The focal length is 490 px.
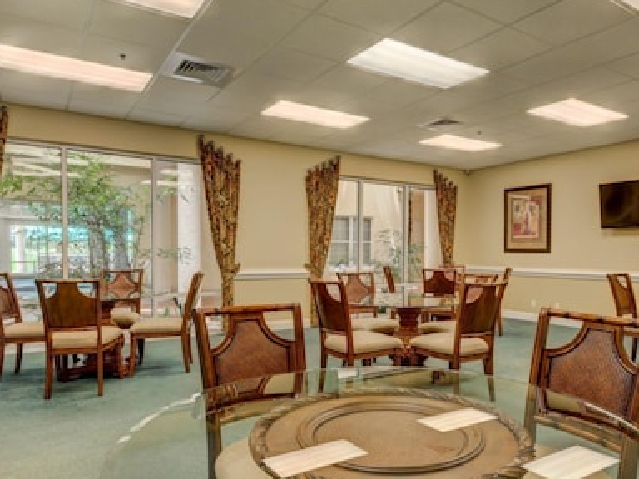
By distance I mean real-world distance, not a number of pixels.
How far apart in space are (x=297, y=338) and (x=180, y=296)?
313cm

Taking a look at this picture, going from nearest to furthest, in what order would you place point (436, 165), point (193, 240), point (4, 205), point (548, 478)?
point (548, 478), point (4, 205), point (193, 240), point (436, 165)

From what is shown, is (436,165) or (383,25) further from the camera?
(436,165)

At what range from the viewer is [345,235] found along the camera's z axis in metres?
7.84

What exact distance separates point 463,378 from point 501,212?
21.9 feet

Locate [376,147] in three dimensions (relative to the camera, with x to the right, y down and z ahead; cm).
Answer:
(85, -135, 705)

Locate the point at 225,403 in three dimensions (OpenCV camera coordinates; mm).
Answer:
(-352, 623, 1882)

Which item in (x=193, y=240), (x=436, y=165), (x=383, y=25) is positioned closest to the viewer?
(x=383, y=25)

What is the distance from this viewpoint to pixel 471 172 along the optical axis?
8.78 m

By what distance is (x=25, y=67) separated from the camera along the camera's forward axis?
4278 mm

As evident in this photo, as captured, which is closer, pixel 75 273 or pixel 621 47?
pixel 621 47

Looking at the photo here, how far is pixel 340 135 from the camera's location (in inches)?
250

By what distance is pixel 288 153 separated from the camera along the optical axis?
7032 millimetres

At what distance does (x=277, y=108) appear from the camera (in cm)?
530

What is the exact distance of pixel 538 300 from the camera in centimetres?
750

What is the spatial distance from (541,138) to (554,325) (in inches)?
110

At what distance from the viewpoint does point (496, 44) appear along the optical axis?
3.44 m

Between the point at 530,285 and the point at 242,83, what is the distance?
5.59 metres

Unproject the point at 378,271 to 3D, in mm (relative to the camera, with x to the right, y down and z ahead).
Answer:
(1026, 552, 8253)

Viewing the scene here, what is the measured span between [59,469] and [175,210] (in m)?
4.26

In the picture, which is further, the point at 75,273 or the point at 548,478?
the point at 75,273

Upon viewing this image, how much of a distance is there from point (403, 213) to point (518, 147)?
2.24 meters

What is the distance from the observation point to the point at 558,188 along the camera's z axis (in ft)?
24.1
